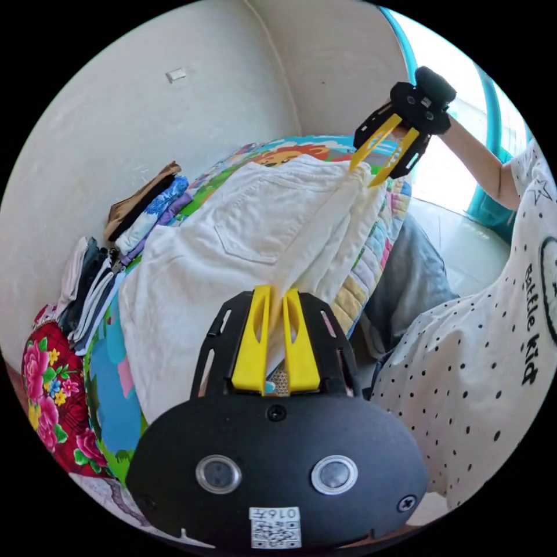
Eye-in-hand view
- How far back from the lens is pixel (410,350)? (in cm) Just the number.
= 25.0
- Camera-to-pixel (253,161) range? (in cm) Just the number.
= 66.5
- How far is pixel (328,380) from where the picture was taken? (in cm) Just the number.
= 6.0
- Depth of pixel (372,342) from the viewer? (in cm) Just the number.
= 67.2
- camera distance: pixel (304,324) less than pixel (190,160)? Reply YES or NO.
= YES
